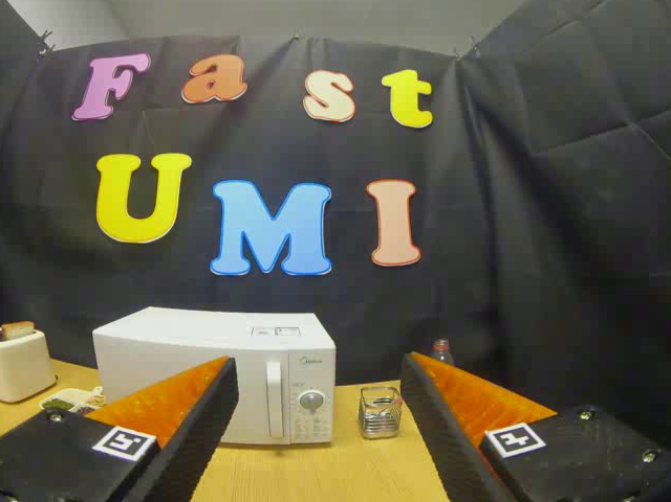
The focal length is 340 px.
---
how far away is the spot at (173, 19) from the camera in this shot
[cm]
About 164.6 centimeters

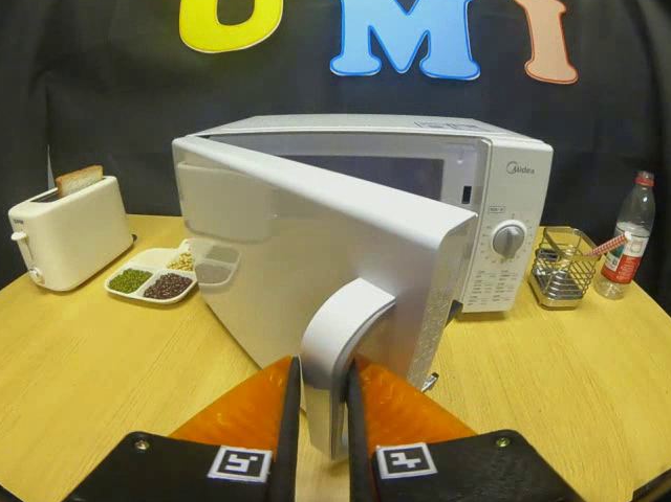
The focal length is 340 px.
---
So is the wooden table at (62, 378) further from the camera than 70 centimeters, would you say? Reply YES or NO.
NO

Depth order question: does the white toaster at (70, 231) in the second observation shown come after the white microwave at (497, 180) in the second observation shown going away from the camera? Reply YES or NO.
YES

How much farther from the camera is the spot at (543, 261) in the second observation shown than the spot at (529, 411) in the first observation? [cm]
34.4 centimeters

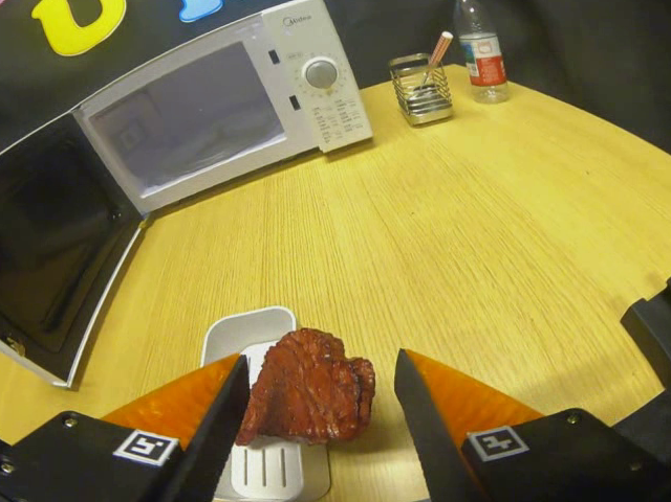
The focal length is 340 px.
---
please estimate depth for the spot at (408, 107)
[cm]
About 44.0 centimeters

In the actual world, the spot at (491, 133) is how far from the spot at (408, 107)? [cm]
About 13.1 centimeters

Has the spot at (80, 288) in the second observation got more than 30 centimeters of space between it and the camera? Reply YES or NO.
YES

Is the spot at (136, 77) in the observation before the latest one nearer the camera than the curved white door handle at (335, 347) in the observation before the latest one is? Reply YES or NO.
NO

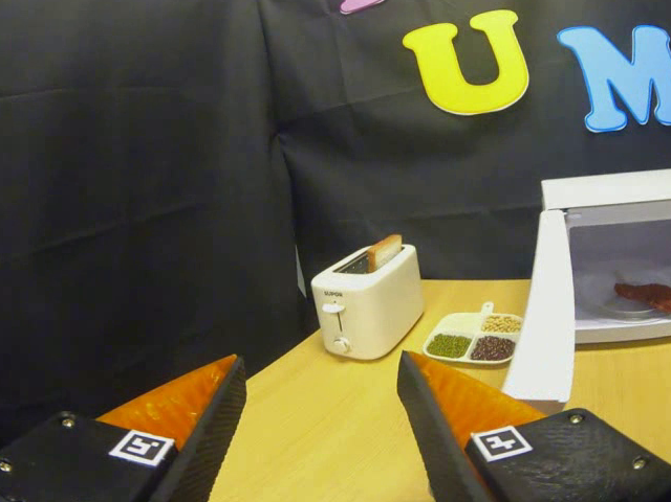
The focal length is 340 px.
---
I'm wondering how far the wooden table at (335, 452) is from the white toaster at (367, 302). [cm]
About 24.6 centimeters

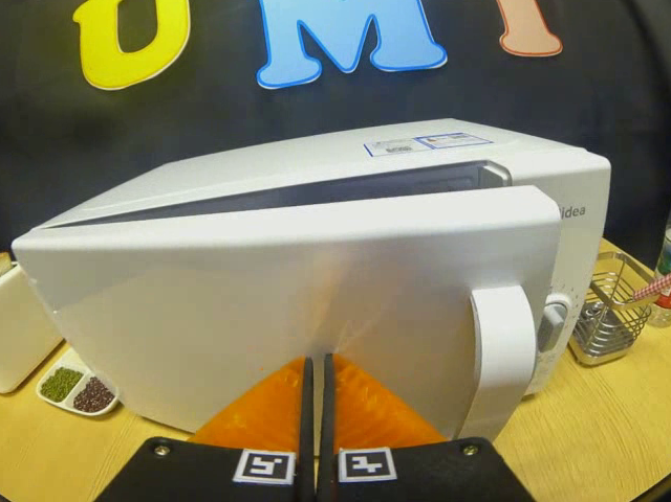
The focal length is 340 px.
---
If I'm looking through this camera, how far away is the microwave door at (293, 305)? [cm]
About 13.4 centimeters

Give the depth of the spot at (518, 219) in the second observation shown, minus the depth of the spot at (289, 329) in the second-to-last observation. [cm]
-68.2 centimeters

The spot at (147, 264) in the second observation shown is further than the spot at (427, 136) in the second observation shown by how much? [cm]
About 23.2 centimeters

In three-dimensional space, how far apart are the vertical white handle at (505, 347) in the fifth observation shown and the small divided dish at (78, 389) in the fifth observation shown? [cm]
About 47.1 centimeters

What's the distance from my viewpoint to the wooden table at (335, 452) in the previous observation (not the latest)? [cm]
About 35.2 centimeters

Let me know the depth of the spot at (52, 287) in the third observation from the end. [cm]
About 28.2 centimeters

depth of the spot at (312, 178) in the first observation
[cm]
About 98.7 centimeters

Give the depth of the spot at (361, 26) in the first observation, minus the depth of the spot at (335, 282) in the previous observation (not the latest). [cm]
122.2 centimeters

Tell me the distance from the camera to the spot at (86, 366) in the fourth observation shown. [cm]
About 56.9 centimeters

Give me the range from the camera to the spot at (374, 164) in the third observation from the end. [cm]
About 40.7 centimeters

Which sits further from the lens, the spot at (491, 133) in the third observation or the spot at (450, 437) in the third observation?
The spot at (491, 133) in the third observation

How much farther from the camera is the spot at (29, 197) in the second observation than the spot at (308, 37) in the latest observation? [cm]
18.6 centimeters

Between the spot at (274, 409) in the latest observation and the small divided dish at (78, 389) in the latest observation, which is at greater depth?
The small divided dish at (78, 389) in the latest observation

